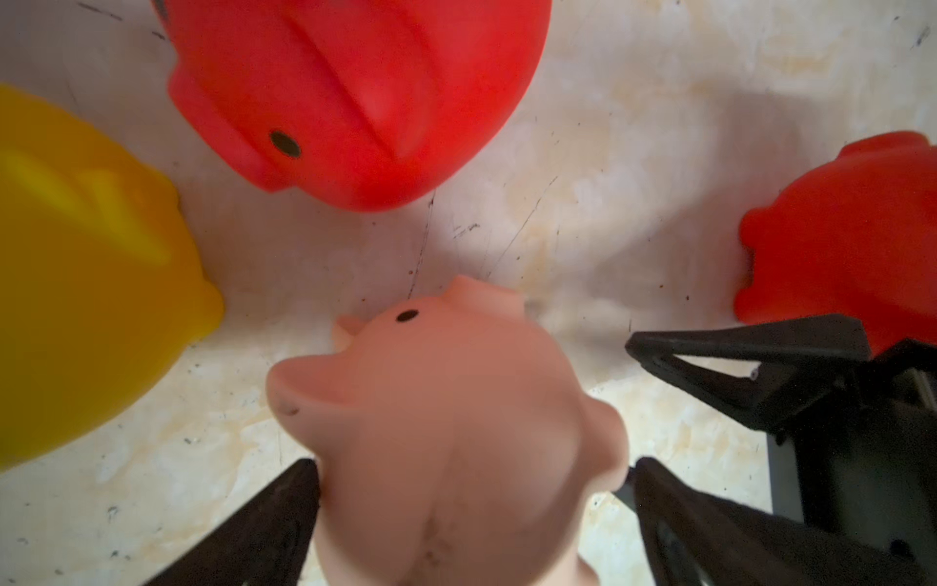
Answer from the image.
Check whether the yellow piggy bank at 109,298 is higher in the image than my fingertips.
Yes.
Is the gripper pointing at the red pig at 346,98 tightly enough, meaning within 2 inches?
No.
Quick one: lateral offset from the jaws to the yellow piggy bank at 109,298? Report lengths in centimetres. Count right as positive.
-9.1
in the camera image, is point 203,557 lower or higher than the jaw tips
Lower.
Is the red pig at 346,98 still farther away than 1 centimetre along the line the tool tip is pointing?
Yes.
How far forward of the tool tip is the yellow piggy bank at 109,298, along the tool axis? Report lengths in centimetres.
1.0
